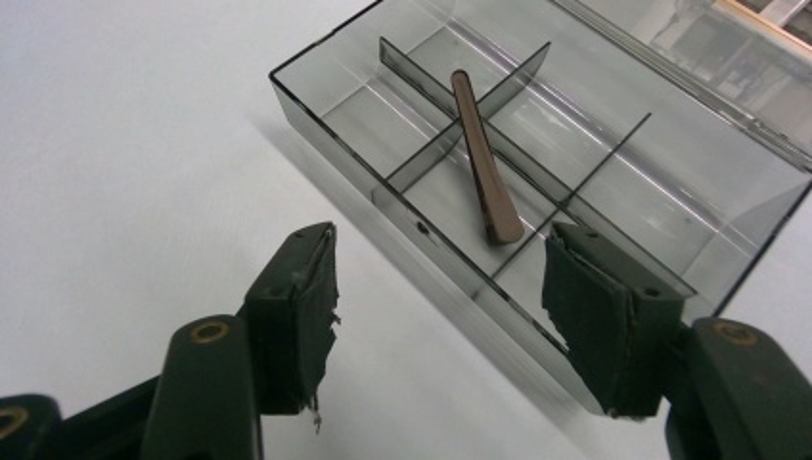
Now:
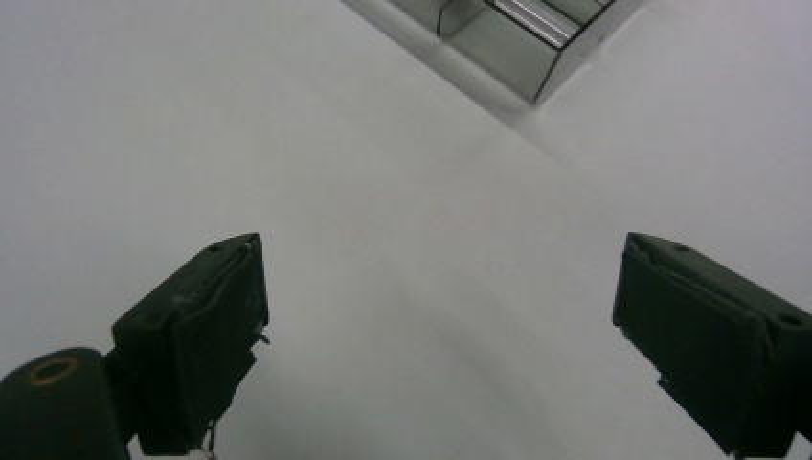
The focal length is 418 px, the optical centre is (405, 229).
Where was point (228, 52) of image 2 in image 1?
[217, 302]
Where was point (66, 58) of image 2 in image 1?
[26, 309]
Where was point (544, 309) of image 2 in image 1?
out of view
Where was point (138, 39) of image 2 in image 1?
[113, 280]
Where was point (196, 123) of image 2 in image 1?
hidden
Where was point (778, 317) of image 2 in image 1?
on the gripper
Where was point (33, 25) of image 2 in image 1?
out of view
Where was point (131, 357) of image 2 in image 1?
on the gripper
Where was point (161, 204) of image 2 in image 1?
out of view
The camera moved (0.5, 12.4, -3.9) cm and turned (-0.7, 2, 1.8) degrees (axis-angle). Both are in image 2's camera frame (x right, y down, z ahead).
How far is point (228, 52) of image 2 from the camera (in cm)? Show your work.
In image 1: (217, 302)
Lens distortion: small
With the camera's turn undone = (217, 302) rotated by (0.7, -2, -1.8) degrees = (202, 304)
Disparity in y = 304 − 52 = 252 px
Pixels from centre = 304 − 229 = 75 px
Depth = (focal length × move down − pixels from centre × move ahead) / disparity = (418 × 12.4 − 75 × (-3.9)) / 252 = (5183.2 − (-292.5)) / 252 = 5475.7 / 252 = 21.7 cm
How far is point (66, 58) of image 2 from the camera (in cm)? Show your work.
In image 1: (26, 309)
Lens distortion: small
With the camera's turn undone = (26, 309) rotated by (0.7, -2, -1.8) degrees = (2, 319)
Disparity in y = 319 − 58 = 261 px
Pixels from centre = 319 − 229 = 90 px
Depth = (focal length × move down − pixels from centre × move ahead) / disparity = (418 × 12.4 − 90 × (-3.9)) / 261 = (5183.2 − (-351)) / 261 = 5534.2 / 261 = 21.2 cm
